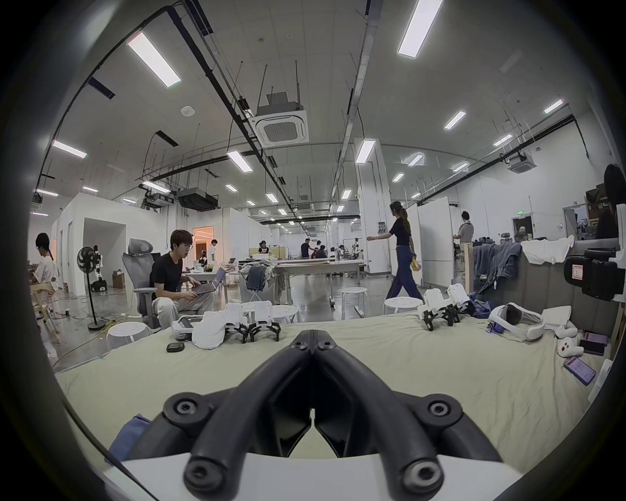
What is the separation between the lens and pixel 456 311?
0.748 m

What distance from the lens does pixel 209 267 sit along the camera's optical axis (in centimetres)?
247.2

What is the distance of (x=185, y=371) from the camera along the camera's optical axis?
0.461m

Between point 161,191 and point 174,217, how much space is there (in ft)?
4.408

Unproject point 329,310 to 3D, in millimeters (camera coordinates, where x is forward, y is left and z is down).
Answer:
(2901, -254, 969)

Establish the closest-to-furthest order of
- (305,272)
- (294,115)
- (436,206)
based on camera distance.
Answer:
(305,272) < (294,115) < (436,206)

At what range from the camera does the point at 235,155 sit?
386.6 cm

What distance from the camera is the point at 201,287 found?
160.8 centimetres

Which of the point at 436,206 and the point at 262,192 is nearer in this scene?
the point at 436,206

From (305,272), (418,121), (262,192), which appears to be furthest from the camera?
(262,192)

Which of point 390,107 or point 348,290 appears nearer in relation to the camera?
point 348,290

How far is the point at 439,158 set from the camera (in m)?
6.226

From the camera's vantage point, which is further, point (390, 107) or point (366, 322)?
point (390, 107)

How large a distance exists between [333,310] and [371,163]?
558.4 cm

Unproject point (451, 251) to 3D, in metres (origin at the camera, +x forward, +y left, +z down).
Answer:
(2.797, -2.541, 0.021)

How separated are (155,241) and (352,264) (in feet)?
24.195

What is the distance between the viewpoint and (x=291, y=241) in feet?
25.583

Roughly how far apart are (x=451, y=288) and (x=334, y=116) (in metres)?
5.885

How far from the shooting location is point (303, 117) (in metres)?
2.711

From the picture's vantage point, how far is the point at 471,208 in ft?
18.898

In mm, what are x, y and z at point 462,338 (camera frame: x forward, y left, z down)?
(543, -615, 364)

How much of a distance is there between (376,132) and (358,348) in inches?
276.05

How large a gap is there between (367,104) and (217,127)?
4.624 metres
